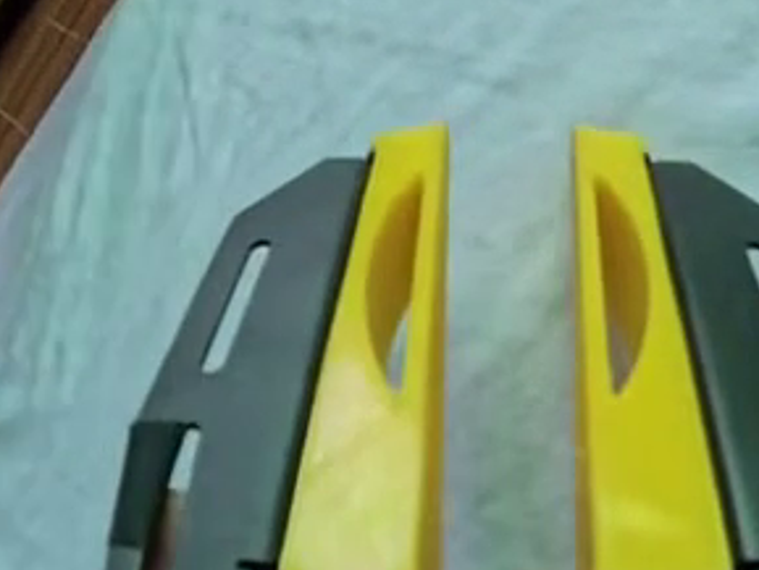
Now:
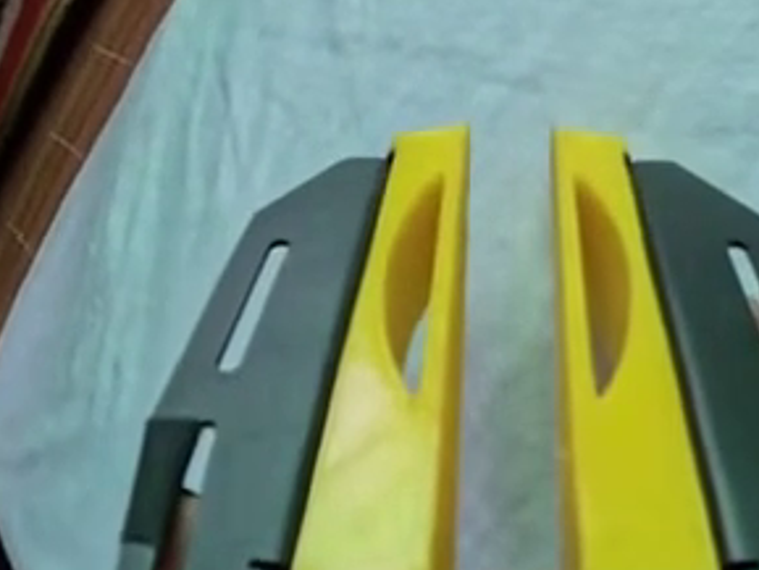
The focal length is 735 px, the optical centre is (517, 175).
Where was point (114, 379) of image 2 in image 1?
[56, 361]
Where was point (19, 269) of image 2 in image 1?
out of view
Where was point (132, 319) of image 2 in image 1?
[79, 300]
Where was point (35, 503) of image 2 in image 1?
out of view
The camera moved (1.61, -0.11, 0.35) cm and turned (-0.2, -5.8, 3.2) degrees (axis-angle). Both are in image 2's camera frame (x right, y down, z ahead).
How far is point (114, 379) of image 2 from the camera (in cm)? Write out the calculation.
In image 1: (56, 361)
Lens distortion: too large to triangulate
Estimated depth ≈ 33.3 cm
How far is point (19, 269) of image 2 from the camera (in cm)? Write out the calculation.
In image 1: out of view, so can't triangulate
Estimated depth ≈ 47.4 cm
